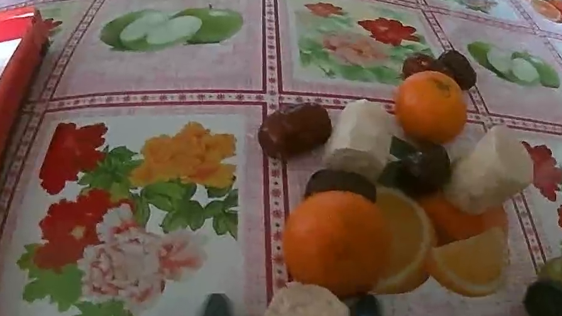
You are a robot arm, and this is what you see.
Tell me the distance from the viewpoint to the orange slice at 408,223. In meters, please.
0.154 meters, roughly.
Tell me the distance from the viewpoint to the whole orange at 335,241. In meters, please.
0.113 meters, roughly.
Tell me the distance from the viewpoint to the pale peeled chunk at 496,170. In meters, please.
0.136 meters, roughly.
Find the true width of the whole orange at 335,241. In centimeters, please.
Best guess: 3.4 centimeters.
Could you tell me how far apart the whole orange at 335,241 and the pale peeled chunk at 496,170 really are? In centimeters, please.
Roughly 7.5 centimeters.
